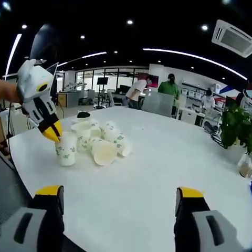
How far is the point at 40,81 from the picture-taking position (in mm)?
152

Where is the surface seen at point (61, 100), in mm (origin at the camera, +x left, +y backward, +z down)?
(2943, -4415, -1243)

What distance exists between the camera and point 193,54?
259.9 centimetres

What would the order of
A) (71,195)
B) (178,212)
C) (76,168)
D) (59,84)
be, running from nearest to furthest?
(178,212) < (71,195) < (76,168) < (59,84)

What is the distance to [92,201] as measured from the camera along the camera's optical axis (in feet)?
0.593

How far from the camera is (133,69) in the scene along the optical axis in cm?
525.4

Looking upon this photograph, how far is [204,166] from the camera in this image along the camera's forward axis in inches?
13.23

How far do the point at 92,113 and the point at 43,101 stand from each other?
2.270 ft

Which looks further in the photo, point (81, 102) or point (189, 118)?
point (81, 102)

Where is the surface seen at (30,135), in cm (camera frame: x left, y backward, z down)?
(46.6, -39.3, 3.6)

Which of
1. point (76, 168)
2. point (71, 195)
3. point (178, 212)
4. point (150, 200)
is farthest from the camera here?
point (76, 168)

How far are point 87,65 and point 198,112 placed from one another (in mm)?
5684

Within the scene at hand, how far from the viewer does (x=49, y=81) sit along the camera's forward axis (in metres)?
0.172

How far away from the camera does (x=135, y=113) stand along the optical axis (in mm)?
1067

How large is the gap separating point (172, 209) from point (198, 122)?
302.6 cm

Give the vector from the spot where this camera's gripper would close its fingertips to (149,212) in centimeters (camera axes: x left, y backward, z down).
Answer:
(-4.9, -4.8, 10.8)

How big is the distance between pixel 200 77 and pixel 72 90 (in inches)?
241.60

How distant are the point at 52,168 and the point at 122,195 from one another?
0.687 ft

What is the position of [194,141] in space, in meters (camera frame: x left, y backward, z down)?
(-0.412, -0.567, 0.087)

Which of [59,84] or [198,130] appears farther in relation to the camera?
[59,84]

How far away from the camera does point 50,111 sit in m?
0.220

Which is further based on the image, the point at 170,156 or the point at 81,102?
the point at 81,102

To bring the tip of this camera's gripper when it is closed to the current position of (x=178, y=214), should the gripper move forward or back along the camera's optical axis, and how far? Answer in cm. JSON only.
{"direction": "back", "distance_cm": 6.2}

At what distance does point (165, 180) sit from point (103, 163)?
0.611 ft

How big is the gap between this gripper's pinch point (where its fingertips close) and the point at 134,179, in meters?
0.161

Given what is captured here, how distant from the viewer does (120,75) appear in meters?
5.399

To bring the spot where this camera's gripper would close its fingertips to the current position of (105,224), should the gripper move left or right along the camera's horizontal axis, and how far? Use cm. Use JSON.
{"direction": "left", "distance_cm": 3.7}
